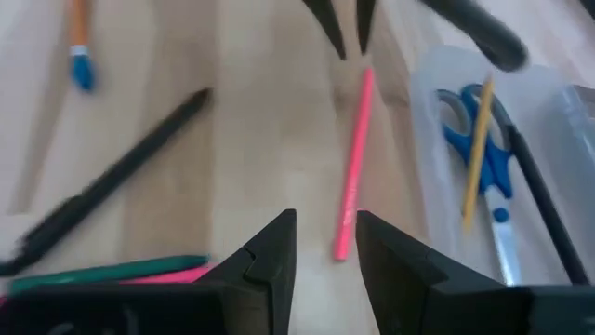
the pink pencil seen at column 346, row 223 sideways correction (inches; count right as positive): 0.7
the green pen fingertip range (inches): 3.7
sideways offset of the yellow pencil seen at column 482, row 125 from fingertips (inches; count right as positive): 4.9
the pink pencil seen at column 346, row 223 approach-axis distance ahead of gripper (inches): 2.8
end effector approach distance the yellow pencil seen at column 482, row 125 (inches): 5.0
Own-frame vertical gripper shift toward the pink pencil seen at column 346, row 223: down
